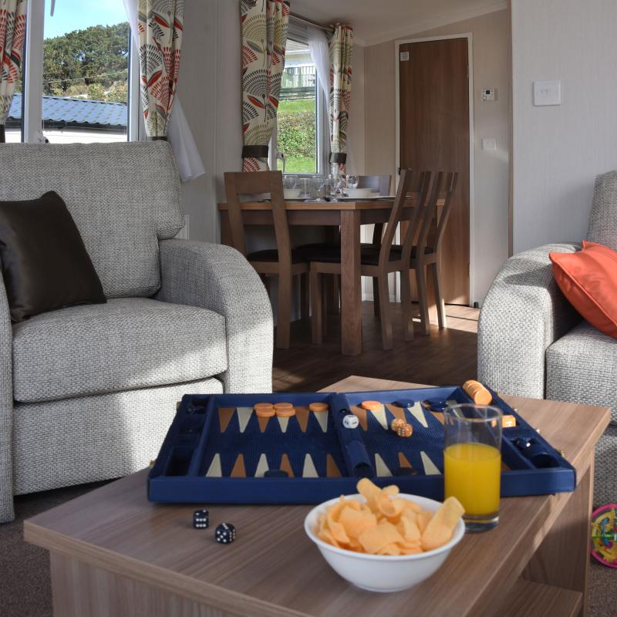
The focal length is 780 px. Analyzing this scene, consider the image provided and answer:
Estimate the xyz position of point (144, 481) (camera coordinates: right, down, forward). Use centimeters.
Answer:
(-25, 26, 117)

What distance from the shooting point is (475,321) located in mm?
5312

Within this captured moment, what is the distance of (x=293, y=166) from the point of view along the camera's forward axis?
5.69m

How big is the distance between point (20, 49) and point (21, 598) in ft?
7.91

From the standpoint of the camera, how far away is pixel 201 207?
4.46 meters

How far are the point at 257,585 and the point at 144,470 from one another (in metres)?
0.43

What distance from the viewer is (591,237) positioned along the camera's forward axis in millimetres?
2627

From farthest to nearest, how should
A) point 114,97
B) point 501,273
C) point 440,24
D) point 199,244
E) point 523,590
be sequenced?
point 440,24 > point 114,97 > point 199,244 > point 501,273 > point 523,590

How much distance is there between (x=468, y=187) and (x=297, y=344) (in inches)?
87.3

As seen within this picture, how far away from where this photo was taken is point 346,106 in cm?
578

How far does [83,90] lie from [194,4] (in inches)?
36.4

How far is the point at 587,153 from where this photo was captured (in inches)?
119

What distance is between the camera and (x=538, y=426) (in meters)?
1.41

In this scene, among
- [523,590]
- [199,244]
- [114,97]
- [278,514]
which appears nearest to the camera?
[278,514]

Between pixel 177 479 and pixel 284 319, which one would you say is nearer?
pixel 177 479

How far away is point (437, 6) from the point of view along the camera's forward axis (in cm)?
568

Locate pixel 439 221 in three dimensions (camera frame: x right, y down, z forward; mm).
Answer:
(825, -544, 4906)

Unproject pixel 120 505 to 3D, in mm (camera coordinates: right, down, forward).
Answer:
(-260, 273, 1082)

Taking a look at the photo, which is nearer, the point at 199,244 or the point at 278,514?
the point at 278,514

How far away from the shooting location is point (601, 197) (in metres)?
2.65

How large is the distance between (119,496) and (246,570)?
0.30 metres

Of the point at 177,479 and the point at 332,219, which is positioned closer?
the point at 177,479

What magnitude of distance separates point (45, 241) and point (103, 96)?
1869 millimetres
